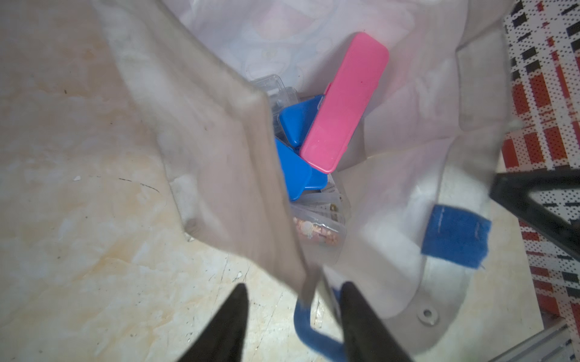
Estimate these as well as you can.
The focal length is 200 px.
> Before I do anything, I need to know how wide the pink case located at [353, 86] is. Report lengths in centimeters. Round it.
The pink case located at [353, 86]: about 5 cm.
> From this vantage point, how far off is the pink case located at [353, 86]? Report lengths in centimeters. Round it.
Maybe 24 cm.
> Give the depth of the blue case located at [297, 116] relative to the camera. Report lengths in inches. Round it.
The depth is 10 in.
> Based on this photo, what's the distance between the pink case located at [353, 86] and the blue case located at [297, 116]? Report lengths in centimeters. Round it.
About 7 cm, straight-line.
